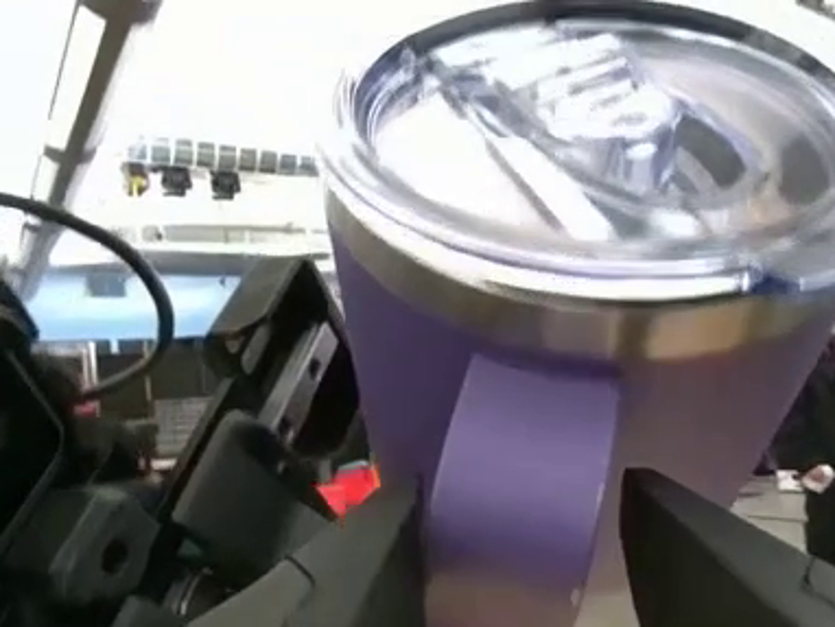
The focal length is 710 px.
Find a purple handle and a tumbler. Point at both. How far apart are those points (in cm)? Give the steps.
Purple handle: pixel (521, 490), depth ≈ 8.8 cm
Tumbler: pixel (617, 164), depth ≈ 10.3 cm
Offset in the image plane ≈ 4.8 cm
Depth offset = 10.3 - 8.8 = 1.5 cm
Total distance = √(offset in the image plane² + depth offset²) = √(4.8² + 1.5²) = 5.0 cm
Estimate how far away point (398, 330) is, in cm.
10.5
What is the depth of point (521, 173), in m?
0.100
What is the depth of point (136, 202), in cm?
409.9
